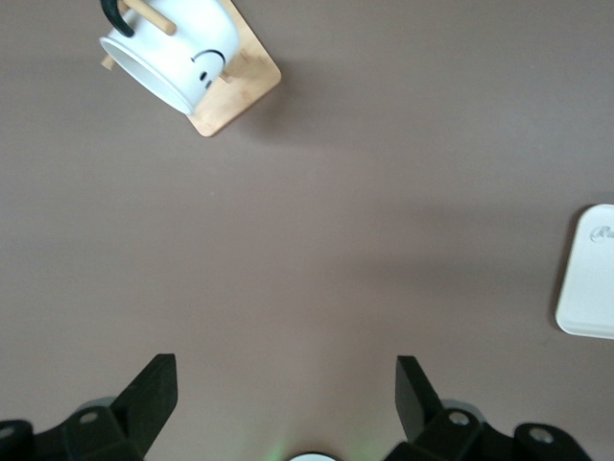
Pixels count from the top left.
Q: Suppose the gripper grabbed at its current spot and missed the black handle; from the camera's view, was the miss to the left or right of the black handle?
A: right
Q: Which direction, right or left, would a camera pan that heads toward the cup?
A: left
Q: Which of right or left would make the claim 'the cup isn't on the gripper's ___' the truth, judging by the camera view?
A: right
Q: Would the black handle survive a crop that discards the left half of the image?
A: no
